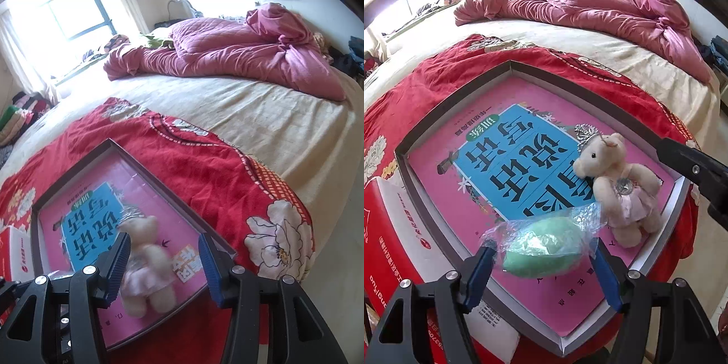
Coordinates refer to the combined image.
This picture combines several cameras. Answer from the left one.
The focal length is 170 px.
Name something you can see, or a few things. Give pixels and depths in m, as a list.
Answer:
- red cloth [225, 182]: 0.210 m
- bunched pink duvet [225, 50]: 0.425 m
- bear [147, 263]: 0.143 m

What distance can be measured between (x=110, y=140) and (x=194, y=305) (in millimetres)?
306

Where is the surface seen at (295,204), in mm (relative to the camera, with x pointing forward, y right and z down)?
(169, 132, 24)

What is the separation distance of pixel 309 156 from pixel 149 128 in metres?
0.285

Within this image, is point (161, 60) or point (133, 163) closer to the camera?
point (133, 163)

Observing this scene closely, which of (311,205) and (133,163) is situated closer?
(311,205)

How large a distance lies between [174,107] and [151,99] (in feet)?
0.462

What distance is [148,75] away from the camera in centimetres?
71.6

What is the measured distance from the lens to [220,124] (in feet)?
0.974

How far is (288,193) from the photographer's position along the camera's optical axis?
0.177 meters

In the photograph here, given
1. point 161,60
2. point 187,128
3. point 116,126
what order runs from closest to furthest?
point 187,128
point 116,126
point 161,60

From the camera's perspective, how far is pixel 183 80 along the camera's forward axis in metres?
0.539

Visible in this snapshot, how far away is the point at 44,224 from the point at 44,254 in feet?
0.226

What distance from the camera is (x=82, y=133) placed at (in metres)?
0.442

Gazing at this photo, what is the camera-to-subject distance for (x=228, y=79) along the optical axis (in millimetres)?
449

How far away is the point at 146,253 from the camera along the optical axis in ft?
0.488

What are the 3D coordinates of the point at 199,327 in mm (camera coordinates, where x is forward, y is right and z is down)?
(119, 20, 135)

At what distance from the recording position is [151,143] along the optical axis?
306mm
